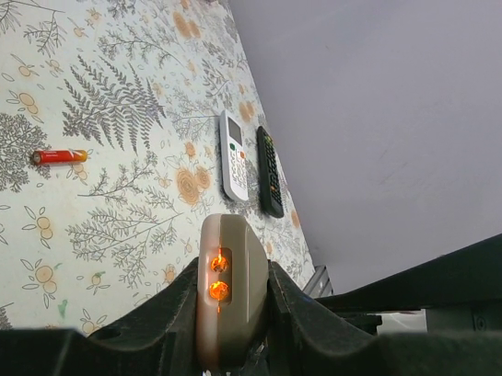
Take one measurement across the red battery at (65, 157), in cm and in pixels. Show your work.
Physical span ≈ 4.2 cm
Endpoints: (32, 157), (87, 157)
Span in pixels = 87 − 32 = 55 px
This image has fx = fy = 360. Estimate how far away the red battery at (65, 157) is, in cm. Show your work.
Distance = focal length × physical span ÷ span in pixels = 360 × 4.2 ÷ 55 = 27.5 cm
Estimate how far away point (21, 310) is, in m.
0.225
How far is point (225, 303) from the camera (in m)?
0.102
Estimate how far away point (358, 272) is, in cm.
79.7
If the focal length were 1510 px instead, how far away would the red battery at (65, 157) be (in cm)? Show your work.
Distance = focal length × physical span ÷ span in pixels = 1510 × 4.2 ÷ 55 = 115.3 cm
